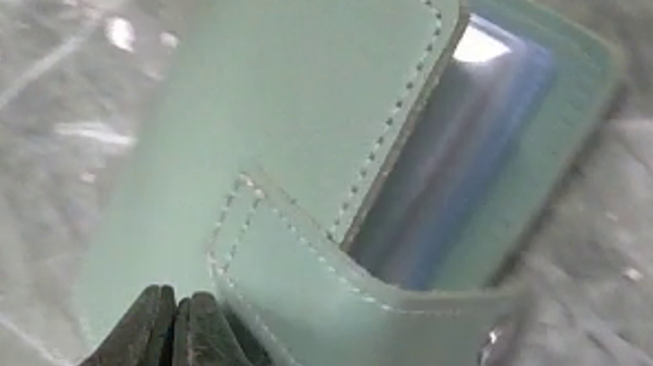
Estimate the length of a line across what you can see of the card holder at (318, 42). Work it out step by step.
Actual span ~ 7.5 cm
Edges: (160, 96), (513, 252)
Span in pixels = sqrt((513 - 160)**2 + (252 - 96)**2) = 386 px
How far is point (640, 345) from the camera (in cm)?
15.0
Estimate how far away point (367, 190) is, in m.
0.129
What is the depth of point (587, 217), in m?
0.152
